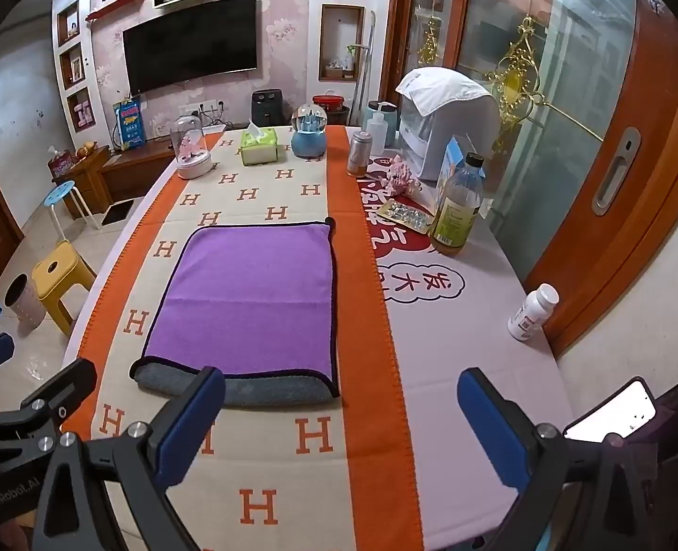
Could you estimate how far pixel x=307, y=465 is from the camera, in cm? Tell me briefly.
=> The range from the camera to pixel x=307, y=465 is 28.2cm.
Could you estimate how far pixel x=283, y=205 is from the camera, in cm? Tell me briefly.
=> The range from the camera to pixel x=283, y=205 is 61.0cm.
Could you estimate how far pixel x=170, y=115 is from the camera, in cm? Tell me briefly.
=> The range from the camera to pixel x=170, y=115 is 182.2cm.
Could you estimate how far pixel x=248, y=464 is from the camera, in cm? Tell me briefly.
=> The range from the camera to pixel x=248, y=464 is 27.6cm.
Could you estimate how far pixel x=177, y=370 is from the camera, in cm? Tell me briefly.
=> The range from the camera to pixel x=177, y=370 is 32.7cm.
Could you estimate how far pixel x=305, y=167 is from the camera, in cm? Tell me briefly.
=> The range from the camera to pixel x=305, y=167 is 73.3cm.
